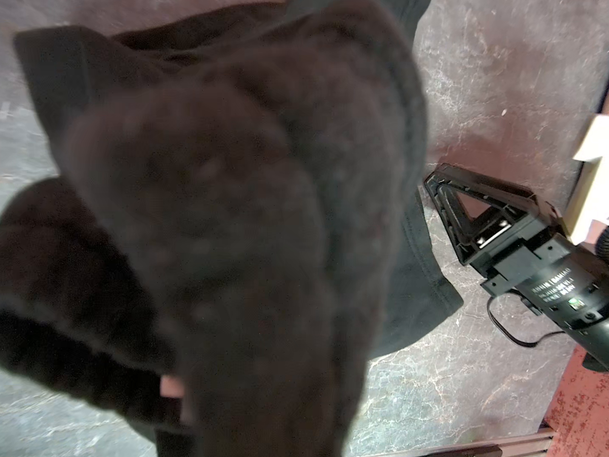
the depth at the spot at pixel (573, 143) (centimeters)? 44.3 cm
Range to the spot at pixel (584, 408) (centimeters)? 65.6 cm
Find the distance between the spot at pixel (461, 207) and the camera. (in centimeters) 28.9 cm
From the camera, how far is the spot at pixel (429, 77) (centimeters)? 29.0 cm
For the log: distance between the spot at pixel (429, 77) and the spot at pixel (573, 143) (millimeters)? 292 mm
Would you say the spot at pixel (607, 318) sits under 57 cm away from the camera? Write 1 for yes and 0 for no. 1
